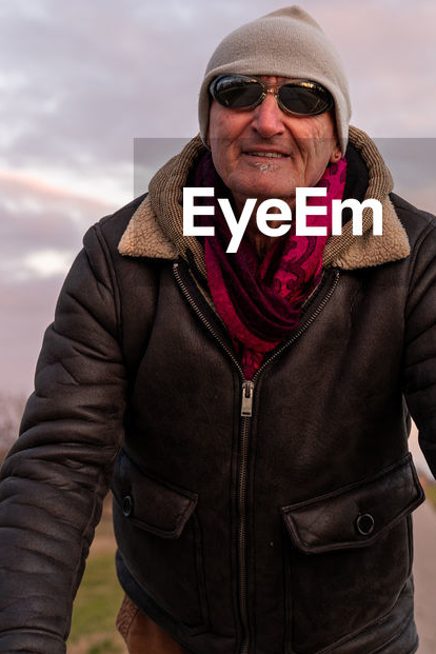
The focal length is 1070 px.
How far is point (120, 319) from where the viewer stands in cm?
284

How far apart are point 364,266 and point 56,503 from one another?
0.95 meters

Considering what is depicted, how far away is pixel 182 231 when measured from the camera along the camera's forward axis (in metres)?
2.87

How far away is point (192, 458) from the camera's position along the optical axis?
284 cm

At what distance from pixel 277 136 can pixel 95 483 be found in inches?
39.7

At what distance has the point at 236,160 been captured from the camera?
2885 millimetres

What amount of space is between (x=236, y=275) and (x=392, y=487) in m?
0.72

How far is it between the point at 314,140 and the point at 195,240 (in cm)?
42

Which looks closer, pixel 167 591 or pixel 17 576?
pixel 17 576

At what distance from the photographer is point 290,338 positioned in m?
2.77

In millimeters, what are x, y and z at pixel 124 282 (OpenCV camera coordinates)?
(-244, -118, 2842)

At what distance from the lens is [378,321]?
108 inches

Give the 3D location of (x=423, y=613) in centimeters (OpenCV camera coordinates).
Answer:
(247, 341, 1321)

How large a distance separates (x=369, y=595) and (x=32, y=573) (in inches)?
39.8

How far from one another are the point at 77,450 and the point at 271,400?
0.50 metres

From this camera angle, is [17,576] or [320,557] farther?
[320,557]

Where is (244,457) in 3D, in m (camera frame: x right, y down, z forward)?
(0.07, 0.33, 2.78)

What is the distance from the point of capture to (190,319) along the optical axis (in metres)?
2.81

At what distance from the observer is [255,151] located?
2.86 meters

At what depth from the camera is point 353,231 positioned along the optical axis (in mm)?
2814
